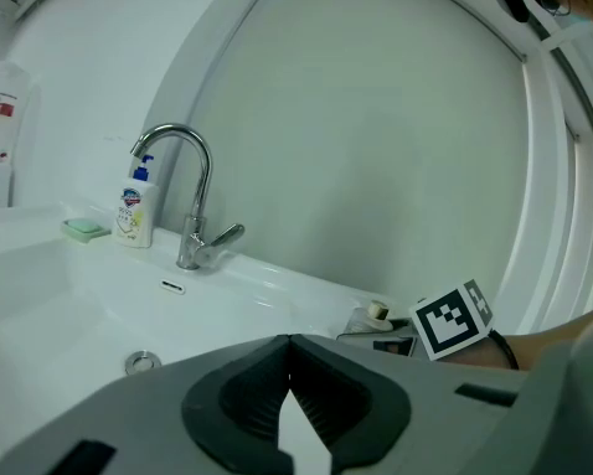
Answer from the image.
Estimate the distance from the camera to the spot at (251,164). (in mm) about 531 millimeters
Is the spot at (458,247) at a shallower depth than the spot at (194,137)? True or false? false
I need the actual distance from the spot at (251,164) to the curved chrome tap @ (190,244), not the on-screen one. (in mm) about 323 millimeters
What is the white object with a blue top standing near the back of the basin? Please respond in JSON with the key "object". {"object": "pump bottle"}
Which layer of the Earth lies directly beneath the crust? The mantle
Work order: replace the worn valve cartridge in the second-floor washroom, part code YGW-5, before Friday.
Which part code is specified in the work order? YGW-5
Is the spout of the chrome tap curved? Yes, the spout of the chrome tap is curved.
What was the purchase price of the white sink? The price of the sink cannot be determined from the photo.
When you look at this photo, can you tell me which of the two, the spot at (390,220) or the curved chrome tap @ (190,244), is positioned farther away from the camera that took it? the spot at (390,220)
